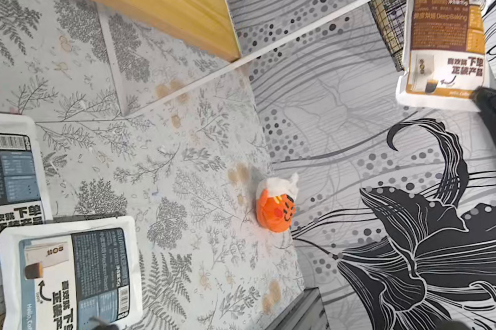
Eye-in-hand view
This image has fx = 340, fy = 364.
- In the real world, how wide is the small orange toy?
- Approx. 2.6 in.
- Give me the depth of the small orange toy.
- Approx. 23.7 in.
